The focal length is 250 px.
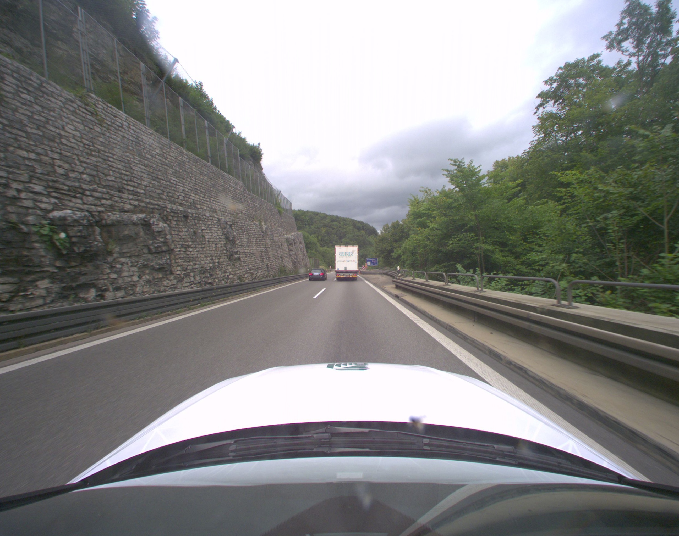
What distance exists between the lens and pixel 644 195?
8.08m

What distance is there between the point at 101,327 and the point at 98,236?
110 inches

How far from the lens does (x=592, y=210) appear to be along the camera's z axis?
864cm

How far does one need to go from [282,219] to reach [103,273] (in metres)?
32.9

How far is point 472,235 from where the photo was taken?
55.6 feet

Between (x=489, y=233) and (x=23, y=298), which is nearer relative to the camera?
(x=23, y=298)

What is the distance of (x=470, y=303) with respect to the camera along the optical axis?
6017mm

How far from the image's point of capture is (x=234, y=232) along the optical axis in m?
17.0

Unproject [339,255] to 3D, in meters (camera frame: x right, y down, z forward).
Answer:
(-0.48, -1.22, 27.10)

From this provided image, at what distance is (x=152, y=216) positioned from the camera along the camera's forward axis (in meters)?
9.67

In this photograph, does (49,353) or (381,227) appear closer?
(49,353)

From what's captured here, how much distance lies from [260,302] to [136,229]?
513 cm

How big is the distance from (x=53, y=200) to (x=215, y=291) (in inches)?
249

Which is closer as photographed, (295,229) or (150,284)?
(150,284)

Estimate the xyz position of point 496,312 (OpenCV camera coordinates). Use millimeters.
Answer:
(2997, 892, 5010)

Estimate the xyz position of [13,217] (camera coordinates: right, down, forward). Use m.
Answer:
(-7.17, -1.06, 5.51)

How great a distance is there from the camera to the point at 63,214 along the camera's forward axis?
6.44m

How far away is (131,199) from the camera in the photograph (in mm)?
8873

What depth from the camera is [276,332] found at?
20.2 ft

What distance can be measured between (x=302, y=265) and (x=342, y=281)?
1610 centimetres

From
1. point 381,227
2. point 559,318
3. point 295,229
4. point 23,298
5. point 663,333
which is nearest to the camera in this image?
point 663,333

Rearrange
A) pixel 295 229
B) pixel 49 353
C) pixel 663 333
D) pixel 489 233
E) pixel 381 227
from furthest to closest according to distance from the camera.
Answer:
pixel 381 227
pixel 295 229
pixel 489 233
pixel 49 353
pixel 663 333

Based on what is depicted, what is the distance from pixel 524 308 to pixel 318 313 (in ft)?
18.9
